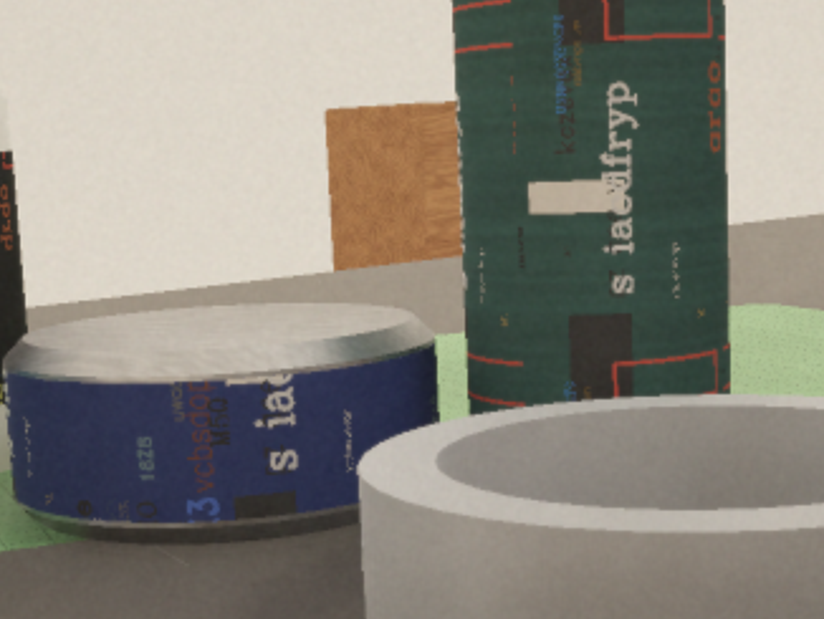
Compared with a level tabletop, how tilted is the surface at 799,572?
90 deg

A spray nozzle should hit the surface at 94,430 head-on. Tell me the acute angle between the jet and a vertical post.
90 deg

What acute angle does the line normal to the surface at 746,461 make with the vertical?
90 deg

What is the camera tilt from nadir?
84 deg

